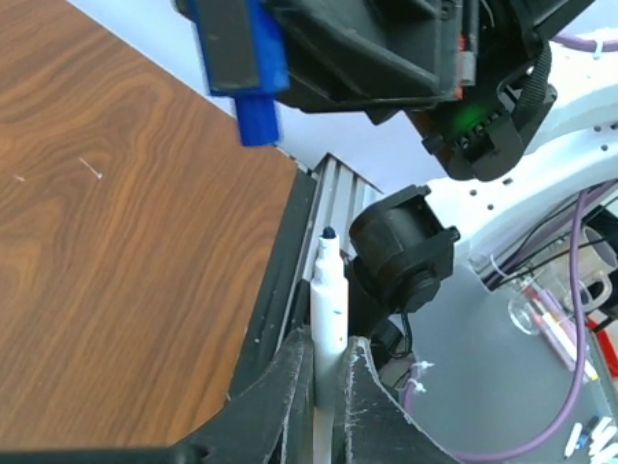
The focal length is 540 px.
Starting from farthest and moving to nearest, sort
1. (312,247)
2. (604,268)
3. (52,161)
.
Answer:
1. (604,268)
2. (312,247)
3. (52,161)

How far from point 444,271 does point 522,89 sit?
183 mm

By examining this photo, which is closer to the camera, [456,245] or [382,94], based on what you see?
[382,94]

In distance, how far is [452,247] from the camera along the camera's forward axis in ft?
1.38

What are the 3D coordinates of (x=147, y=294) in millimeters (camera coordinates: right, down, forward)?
(-121, 48, 416)

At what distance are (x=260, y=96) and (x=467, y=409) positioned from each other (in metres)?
0.53

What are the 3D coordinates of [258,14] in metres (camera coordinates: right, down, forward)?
(-0.009, -0.039, 0.098)

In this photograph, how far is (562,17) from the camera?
0.854 ft

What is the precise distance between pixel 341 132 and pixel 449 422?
0.40 m

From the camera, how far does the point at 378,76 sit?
0.456 ft

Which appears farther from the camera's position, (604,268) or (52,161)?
(604,268)

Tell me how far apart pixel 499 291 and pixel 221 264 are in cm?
48.7

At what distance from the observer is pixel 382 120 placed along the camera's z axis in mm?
184

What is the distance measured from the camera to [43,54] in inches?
21.11

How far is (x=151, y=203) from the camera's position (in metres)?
0.49

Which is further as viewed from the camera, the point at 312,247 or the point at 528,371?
the point at 528,371

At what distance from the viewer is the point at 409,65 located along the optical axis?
5.58 inches

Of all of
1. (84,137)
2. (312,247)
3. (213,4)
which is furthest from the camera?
(312,247)

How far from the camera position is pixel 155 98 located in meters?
0.60

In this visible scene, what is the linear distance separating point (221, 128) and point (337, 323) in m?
0.55

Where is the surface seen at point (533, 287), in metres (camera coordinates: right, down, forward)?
(0.368, 0.091, 0.842)

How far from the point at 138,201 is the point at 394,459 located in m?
0.44

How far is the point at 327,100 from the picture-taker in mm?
160
